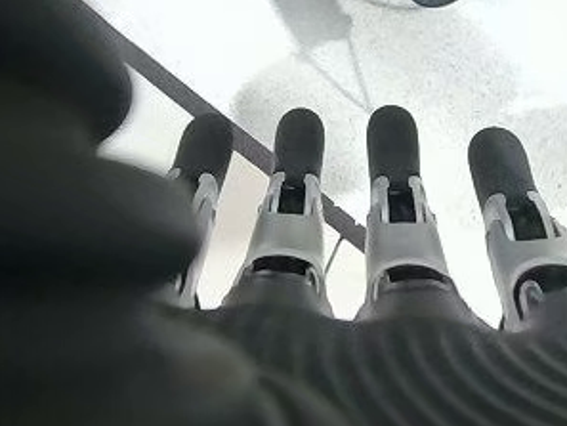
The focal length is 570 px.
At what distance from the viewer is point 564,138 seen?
1.784 feet

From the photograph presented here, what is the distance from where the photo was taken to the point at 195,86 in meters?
0.61

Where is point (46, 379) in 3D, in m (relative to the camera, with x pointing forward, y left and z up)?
(0.053, 0.021, -0.014)

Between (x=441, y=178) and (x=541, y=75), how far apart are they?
0.456ft

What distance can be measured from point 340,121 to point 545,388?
0.53m

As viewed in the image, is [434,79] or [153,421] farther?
[434,79]

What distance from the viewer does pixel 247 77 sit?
0.59 metres

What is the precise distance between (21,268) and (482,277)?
0.60m

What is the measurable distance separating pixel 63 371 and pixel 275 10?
559 mm

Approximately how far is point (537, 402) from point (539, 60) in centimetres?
53.5

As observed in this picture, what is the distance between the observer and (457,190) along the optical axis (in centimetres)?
58.2

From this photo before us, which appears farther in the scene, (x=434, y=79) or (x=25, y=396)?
(x=434, y=79)

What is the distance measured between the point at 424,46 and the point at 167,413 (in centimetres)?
54.5

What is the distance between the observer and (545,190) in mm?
563

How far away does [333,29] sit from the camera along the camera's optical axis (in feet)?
1.84

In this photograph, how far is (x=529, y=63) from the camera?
1.736 ft

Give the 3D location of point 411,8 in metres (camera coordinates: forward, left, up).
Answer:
(0.537, -0.126, 0.202)

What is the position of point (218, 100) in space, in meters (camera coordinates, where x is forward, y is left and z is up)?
(0.605, 0.070, 0.123)

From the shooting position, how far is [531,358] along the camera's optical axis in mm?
73

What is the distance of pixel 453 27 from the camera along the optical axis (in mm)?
534
